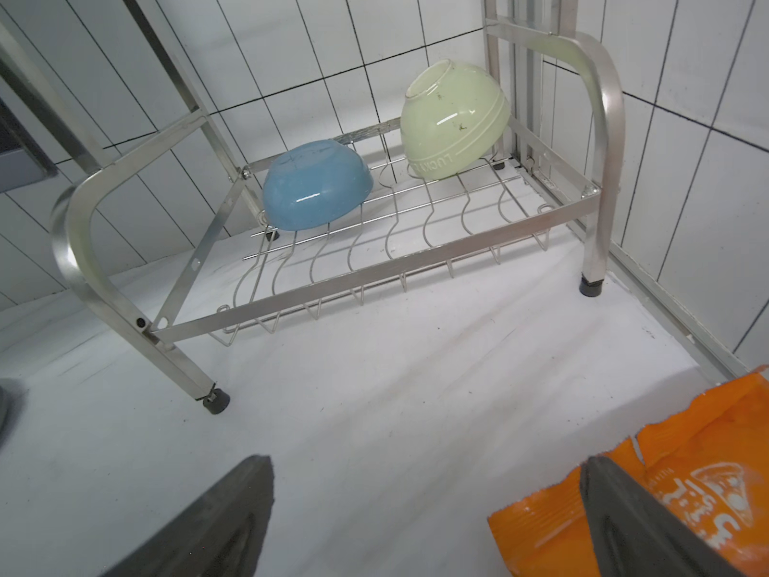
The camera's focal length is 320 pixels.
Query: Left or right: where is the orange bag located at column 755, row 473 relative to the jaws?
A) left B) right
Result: B)
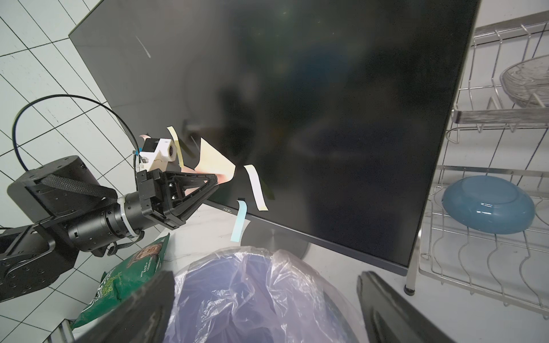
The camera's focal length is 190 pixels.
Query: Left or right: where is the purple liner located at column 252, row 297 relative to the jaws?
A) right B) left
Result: B)
